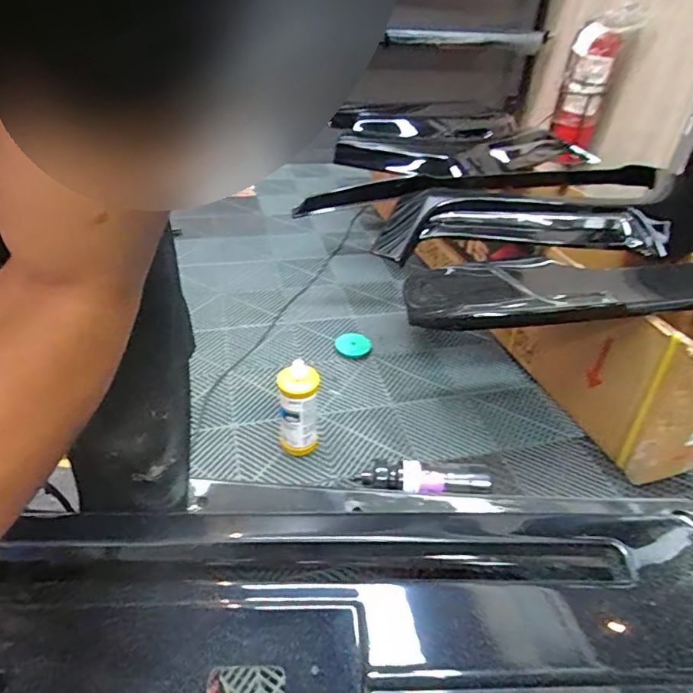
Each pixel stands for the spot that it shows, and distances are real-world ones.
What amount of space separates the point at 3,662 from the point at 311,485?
756mm

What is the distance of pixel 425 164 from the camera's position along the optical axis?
6.323 feet

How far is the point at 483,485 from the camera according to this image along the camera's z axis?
1036 mm

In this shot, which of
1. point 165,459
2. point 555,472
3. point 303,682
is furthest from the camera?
point 555,472

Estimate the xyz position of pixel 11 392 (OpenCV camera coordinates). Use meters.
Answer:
(-0.161, 0.022, 0.246)

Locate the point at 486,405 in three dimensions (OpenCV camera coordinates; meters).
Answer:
(0.364, 0.154, 1.317)

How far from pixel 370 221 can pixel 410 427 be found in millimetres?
1093

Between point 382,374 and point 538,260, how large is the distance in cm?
51.0

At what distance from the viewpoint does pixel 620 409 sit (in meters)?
1.171

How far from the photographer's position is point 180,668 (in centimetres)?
36.1

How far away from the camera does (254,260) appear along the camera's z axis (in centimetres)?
183.0

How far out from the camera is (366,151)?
209.6cm

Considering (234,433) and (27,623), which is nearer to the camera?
(27,623)

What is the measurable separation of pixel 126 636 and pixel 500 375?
1.213 meters

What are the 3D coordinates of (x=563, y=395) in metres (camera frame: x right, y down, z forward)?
(0.570, 0.129, 1.325)

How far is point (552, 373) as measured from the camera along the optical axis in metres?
1.347

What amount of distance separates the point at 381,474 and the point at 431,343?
623 millimetres

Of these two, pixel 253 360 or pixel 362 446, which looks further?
pixel 253 360

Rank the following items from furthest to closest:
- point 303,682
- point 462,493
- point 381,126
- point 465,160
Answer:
1. point 381,126
2. point 465,160
3. point 462,493
4. point 303,682

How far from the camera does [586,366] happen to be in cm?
123.0

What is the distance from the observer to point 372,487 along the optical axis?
40.82 inches

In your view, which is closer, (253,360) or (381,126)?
(253,360)

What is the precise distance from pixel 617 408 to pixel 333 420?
672mm
